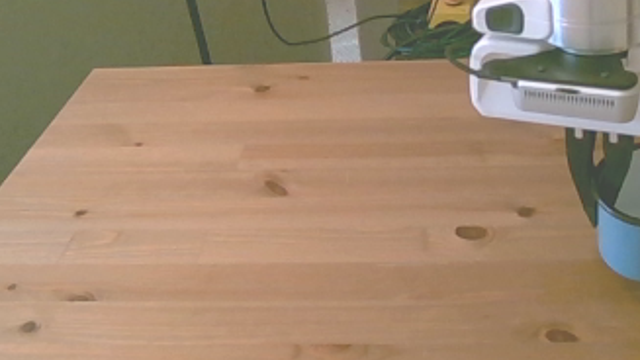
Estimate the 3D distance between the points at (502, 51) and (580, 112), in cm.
7.5
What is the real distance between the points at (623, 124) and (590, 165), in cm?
5.4
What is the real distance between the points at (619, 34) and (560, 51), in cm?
5.2
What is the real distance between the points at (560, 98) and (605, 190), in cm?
8.9
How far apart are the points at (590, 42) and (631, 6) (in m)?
0.035
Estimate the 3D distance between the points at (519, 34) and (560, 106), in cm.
7.1
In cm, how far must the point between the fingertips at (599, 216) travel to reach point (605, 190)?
3.8
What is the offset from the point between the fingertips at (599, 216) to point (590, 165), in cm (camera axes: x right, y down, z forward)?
-1.5, -4.5, -3.4
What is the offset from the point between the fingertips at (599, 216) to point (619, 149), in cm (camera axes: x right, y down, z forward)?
0.3, -5.8, -5.4
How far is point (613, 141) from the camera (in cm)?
58.8
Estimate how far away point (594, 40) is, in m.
0.518
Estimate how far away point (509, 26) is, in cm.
55.3
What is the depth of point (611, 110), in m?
0.567
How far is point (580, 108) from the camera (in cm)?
57.8
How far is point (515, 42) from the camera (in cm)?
56.3
